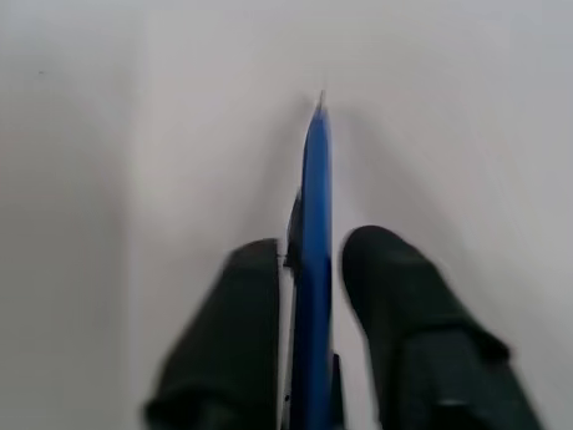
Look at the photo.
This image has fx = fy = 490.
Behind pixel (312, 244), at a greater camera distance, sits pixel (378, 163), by 5.7 cm.
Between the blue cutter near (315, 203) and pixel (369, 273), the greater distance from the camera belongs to the blue cutter near (315, 203).
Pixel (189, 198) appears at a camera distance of 14.2 cm.
